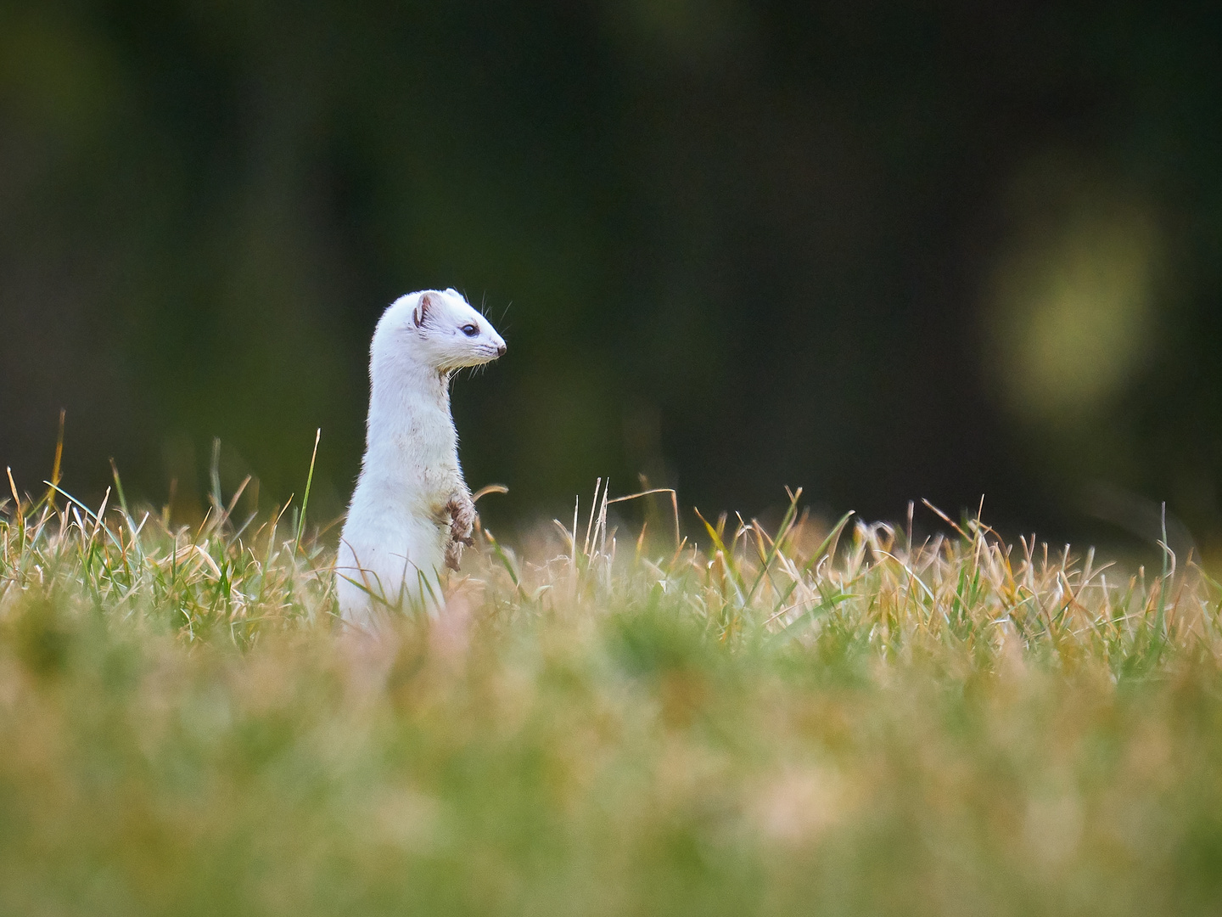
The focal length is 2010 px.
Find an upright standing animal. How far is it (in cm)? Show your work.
Position in the image: (411, 458)
Opposite edges: (374, 627), (438, 290)
Size in pixels = √((438 − 374)² + (627 − 290)²) = 343 px
True size ≈ 13.5 cm
Distance from the camera = focal length × true size ÷ size in pixels = 2010 × 13.5 ÷ 343 = 79.1 cm
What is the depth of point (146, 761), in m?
0.601
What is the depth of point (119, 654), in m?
0.672
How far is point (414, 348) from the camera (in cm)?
80.9
